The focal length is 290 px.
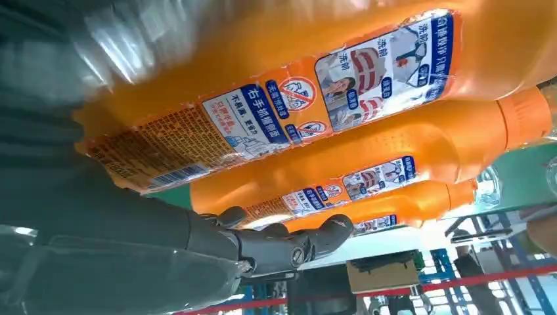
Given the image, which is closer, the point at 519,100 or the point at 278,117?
the point at 278,117

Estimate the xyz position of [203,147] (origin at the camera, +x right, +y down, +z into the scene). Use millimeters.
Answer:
(-35, -5, 132)

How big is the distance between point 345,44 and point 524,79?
0.076 m

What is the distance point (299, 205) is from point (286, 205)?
11 mm

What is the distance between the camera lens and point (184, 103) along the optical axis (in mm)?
115

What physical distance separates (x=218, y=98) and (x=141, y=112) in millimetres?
33

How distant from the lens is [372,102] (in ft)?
0.400

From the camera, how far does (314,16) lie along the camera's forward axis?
97 mm

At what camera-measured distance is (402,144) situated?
7.61 inches

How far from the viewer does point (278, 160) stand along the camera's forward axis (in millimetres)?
210

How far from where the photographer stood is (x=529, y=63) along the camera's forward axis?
10.6 centimetres

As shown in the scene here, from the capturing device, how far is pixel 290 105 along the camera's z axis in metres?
0.119

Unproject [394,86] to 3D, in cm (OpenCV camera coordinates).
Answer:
(4.7, -3.0, 11.6)

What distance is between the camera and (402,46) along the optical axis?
0.103 m

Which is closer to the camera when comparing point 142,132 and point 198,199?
point 142,132

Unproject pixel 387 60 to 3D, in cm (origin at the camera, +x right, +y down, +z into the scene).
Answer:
(4.1, -3.8, 10.7)

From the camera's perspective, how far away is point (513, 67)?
0.108 meters

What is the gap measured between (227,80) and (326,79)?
3.9 cm

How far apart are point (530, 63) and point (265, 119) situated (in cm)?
10.4

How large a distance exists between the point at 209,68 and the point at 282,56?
28 mm

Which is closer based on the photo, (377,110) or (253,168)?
(377,110)
